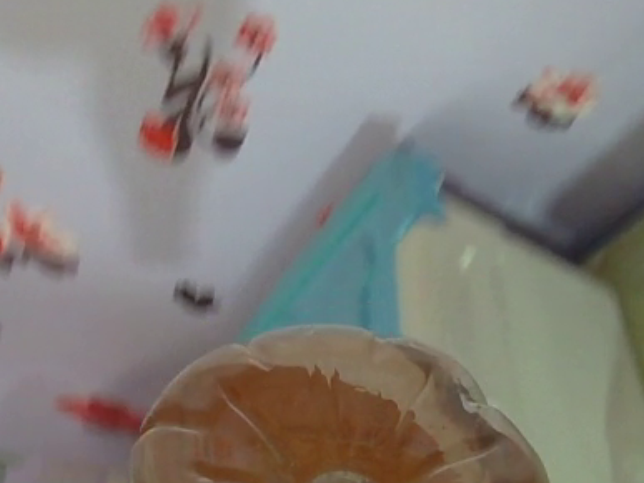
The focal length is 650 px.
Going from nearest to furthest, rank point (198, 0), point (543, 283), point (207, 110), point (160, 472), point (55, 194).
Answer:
point (160, 472)
point (198, 0)
point (543, 283)
point (207, 110)
point (55, 194)

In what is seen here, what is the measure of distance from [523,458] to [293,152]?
364 millimetres

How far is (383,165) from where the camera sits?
36.3cm

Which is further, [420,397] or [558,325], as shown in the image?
[558,325]

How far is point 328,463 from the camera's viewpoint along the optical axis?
7.1 centimetres

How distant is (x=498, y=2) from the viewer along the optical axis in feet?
1.13

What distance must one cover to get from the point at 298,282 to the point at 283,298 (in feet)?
0.08

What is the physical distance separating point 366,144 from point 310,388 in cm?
35.1

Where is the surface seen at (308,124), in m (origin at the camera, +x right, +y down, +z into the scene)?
(-0.008, -0.071, 0.408)

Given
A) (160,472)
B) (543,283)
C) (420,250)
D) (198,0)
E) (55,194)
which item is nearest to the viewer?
(160,472)

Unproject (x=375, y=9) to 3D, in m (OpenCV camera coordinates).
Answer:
(0.028, -0.120, 0.351)

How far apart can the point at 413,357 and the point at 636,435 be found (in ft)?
1.04

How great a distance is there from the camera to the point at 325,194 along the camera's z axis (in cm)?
45.2

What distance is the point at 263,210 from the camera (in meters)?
0.47

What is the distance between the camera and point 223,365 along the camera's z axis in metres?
0.08

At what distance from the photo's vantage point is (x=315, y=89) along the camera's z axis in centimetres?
38.9

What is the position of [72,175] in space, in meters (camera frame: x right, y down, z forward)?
(-0.170, -0.044, 0.446)

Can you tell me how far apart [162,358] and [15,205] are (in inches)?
8.58

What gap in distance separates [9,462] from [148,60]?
67.6cm

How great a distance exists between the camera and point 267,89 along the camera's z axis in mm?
390

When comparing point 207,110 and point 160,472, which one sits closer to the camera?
point 160,472

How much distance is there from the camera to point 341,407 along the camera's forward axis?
0.07 metres
